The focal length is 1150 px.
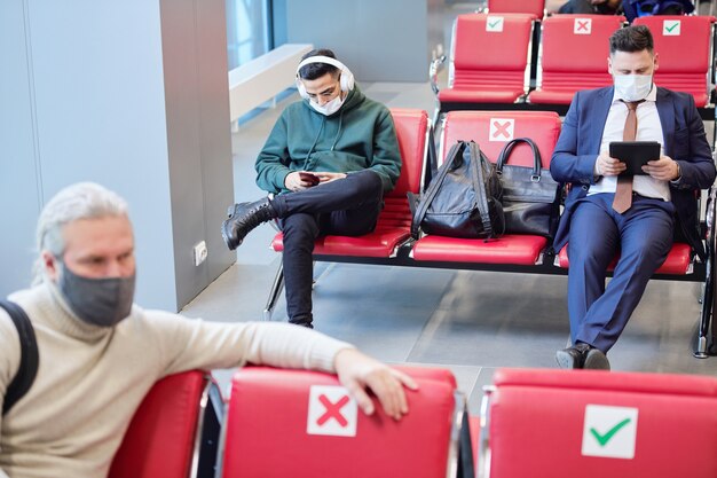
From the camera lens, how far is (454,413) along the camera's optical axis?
2.33m

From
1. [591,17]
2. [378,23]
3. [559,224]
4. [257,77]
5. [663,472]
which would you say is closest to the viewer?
[663,472]

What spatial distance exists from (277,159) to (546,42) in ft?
9.24

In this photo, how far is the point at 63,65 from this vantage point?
500cm

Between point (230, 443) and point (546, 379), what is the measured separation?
67cm

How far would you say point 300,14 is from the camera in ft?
37.1

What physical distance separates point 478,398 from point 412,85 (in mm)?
7187

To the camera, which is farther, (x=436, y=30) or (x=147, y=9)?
(x=436, y=30)

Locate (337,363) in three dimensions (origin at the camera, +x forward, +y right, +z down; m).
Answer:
(2.30, -0.04, 0.25)

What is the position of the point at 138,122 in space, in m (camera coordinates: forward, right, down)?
(4.99, -0.95, -0.51)

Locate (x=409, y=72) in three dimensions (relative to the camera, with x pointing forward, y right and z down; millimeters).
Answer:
(11211, 495, -1614)

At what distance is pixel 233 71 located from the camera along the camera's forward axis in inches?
388

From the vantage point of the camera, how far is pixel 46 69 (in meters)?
5.03

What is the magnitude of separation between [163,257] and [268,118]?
471 centimetres

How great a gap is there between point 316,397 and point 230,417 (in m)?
0.20

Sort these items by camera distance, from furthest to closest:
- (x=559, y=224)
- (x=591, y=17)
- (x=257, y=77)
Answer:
(x=257, y=77), (x=591, y=17), (x=559, y=224)

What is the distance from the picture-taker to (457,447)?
2340 mm

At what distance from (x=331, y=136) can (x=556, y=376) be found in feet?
9.08

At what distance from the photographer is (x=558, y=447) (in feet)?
7.40

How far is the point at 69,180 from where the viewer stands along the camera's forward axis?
5141 millimetres

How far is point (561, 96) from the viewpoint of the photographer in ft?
23.2

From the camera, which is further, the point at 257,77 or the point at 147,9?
the point at 257,77

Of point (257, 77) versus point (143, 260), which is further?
point (257, 77)
